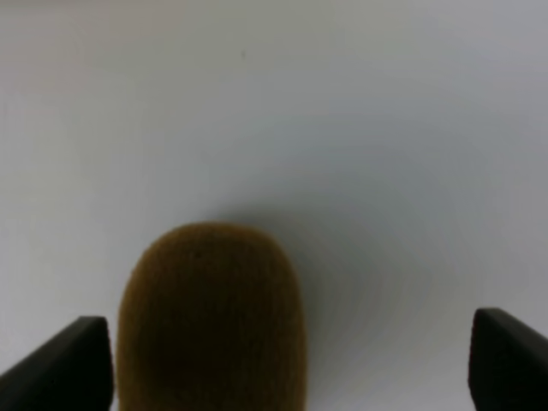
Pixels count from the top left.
fingertips to the brown kiwi, forward component along the tool axis only? Roughly is fine.
1cm

The brown kiwi sits on which side of the fingers, left or right?
left

